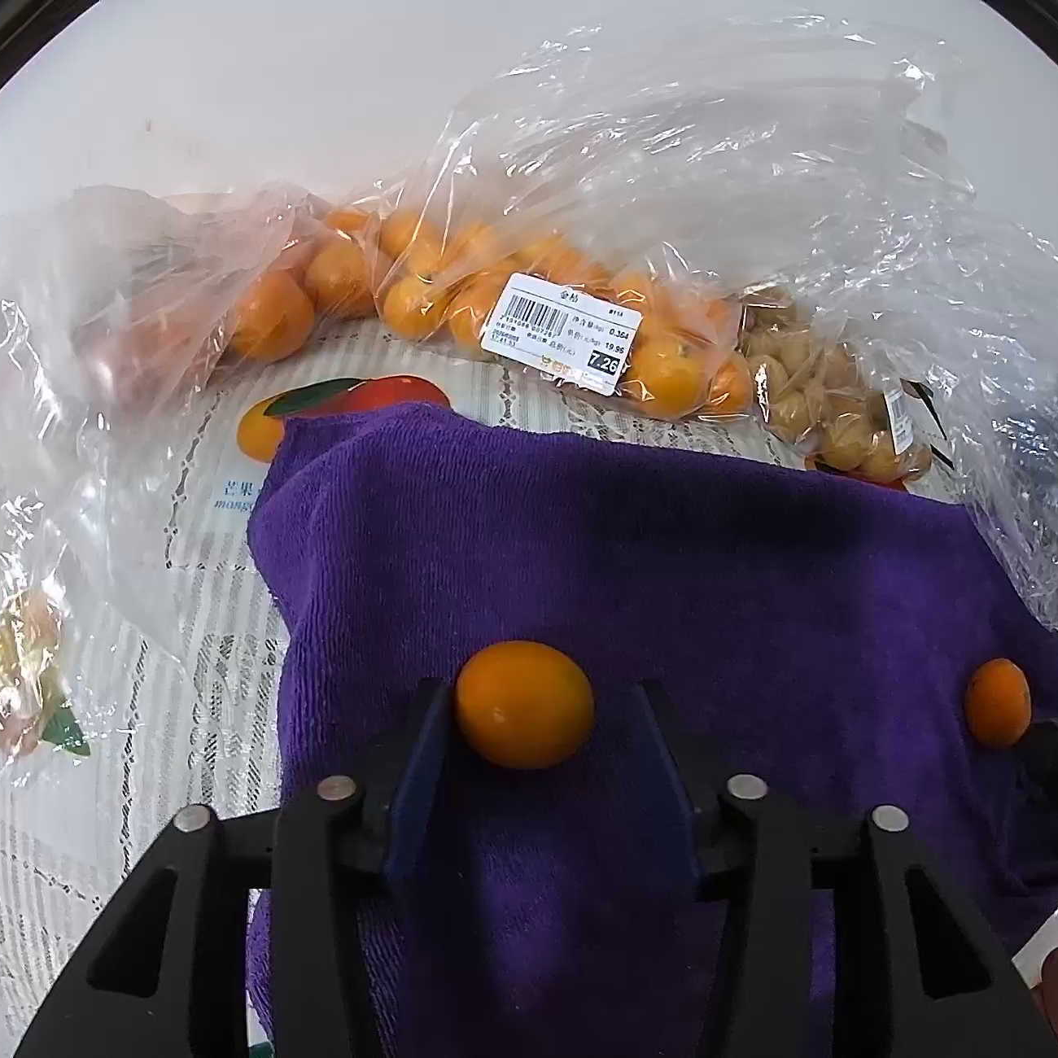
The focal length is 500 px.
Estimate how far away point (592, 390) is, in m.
0.19
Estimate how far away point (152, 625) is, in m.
0.13
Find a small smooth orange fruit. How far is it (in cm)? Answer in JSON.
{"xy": [523, 703], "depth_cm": 10.9}
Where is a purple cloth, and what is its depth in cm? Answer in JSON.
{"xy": [817, 622], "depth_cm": 16.8}
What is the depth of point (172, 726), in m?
0.12
